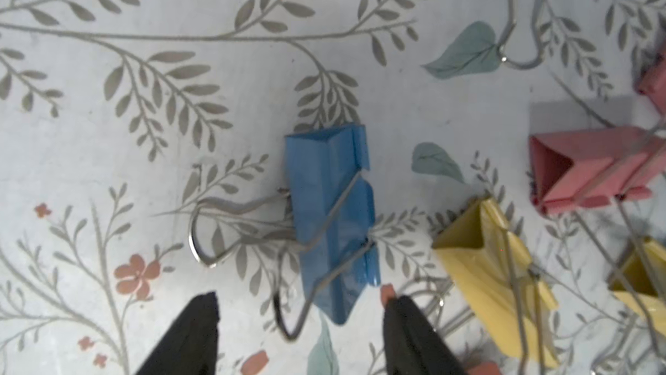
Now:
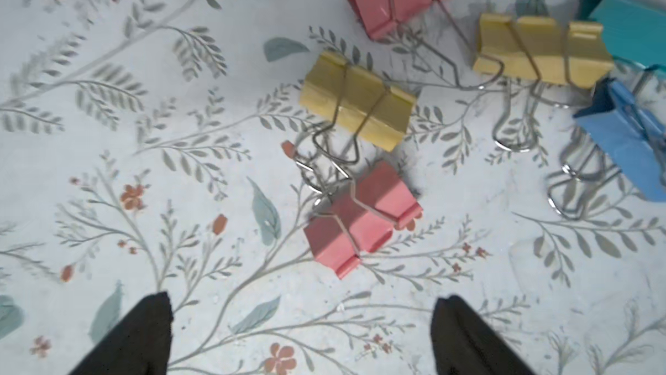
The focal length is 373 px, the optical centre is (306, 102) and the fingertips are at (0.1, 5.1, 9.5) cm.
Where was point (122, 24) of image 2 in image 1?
[237, 2]
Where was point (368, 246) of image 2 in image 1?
out of view
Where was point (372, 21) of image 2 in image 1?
[559, 192]
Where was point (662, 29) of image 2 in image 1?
out of view
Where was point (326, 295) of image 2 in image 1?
out of view
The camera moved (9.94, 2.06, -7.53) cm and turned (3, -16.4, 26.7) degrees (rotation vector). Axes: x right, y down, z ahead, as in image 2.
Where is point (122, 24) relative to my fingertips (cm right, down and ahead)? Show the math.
In image 1: (237, 2)
Lens distortion: small
Without the rotation = (237, 2) rotated by (-3, 16.4, -26.7) degrees = (309, 40)
Shift in x = 309 - 122 = 187 px
Pixels from centre = 309 - 306 = 3 px
Depth = (focal length × move right - pixels from centre × move ahead) / shift = (373 × 9.94 - 3 × (-7.53)) / 187 = (3707.62 - (-22.59)) / 187 = 3730.21 / 187 = 19.9 cm
Right of the camera ≈ -9.8 cm
Down from the camera ≈ -3.9 cm
Offset = (right, down, depth) - fingertips = (-9.8, -3.9, 19.9) - (0.1, 5.1, 9.5) = (-9.9, -9.0, 10.4) cm
Between the fingers? no
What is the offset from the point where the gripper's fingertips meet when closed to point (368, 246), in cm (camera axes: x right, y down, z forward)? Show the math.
In image 1: out of view, so can't triangulate
Depth ≈ 17.4 cm
Right of the camera ≈ 2.9 cm
Down from the camera ≈ 6.3 cm
Offset = (right, down, depth) - fingertips = (2.9, 6.3, 17.4) - (0.1, 5.1, 9.5) = (2.8, 1.2, 7.9) cm
Between the fingers? no
